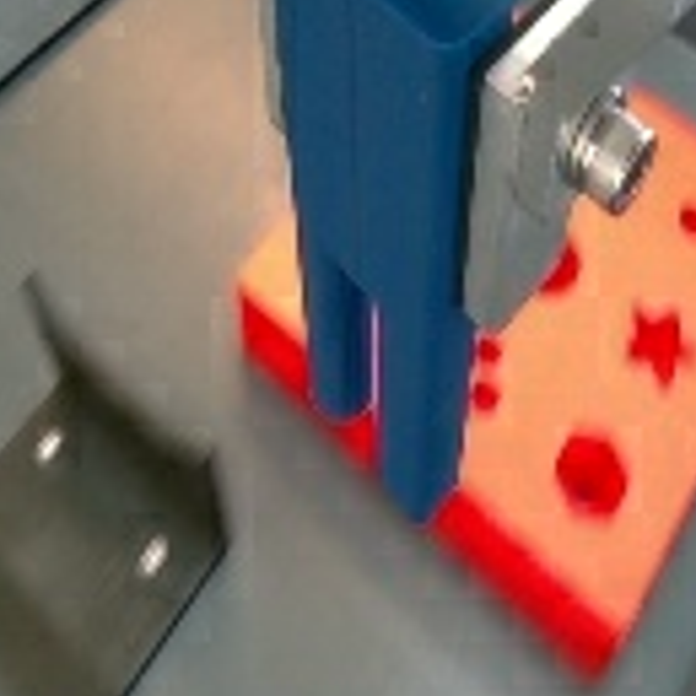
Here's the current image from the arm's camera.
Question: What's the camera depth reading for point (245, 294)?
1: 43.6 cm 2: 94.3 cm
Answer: 1: 43.6 cm

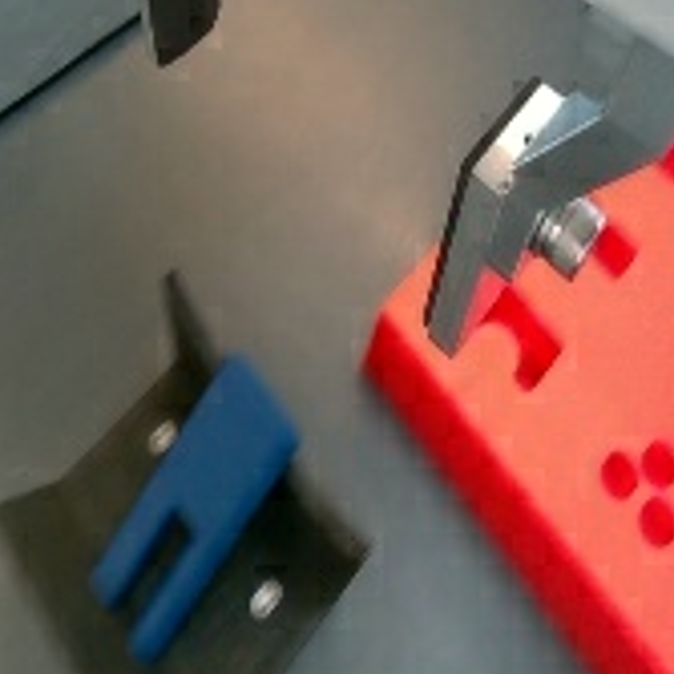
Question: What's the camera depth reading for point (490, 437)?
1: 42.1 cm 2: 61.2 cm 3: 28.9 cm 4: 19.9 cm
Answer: 3: 28.9 cm

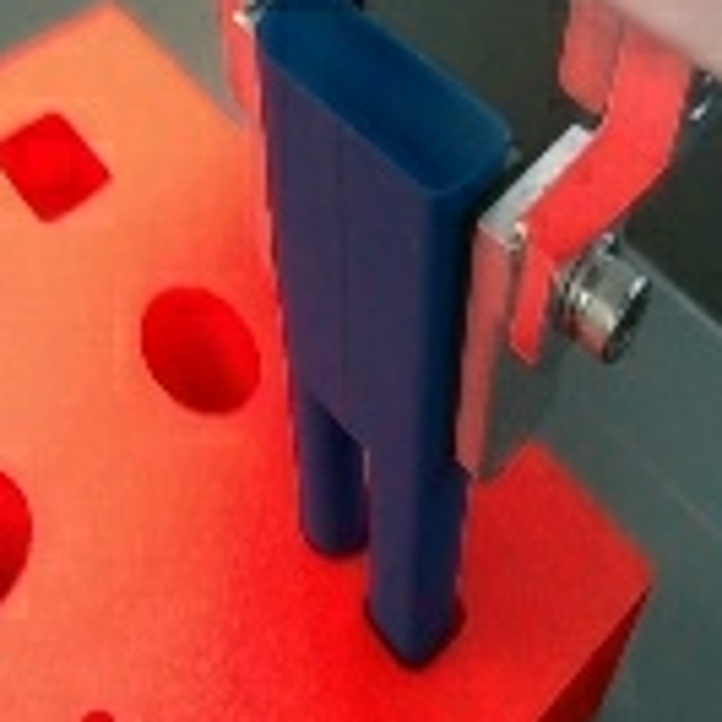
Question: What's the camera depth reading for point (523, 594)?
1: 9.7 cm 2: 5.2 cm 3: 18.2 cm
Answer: 3: 18.2 cm

